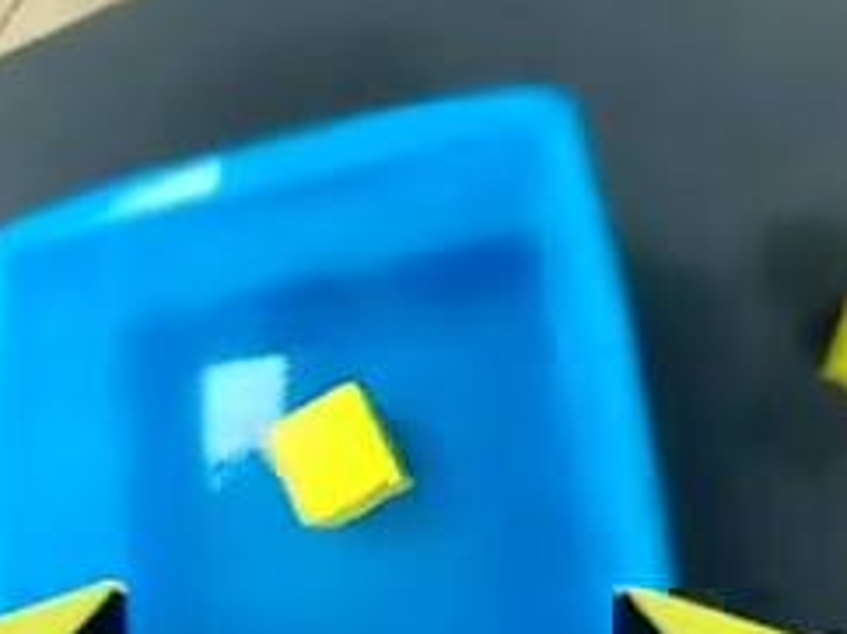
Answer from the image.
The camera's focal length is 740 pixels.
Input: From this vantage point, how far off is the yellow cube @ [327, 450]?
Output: 21.2 centimeters
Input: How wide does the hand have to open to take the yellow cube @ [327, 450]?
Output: 3.2 centimeters
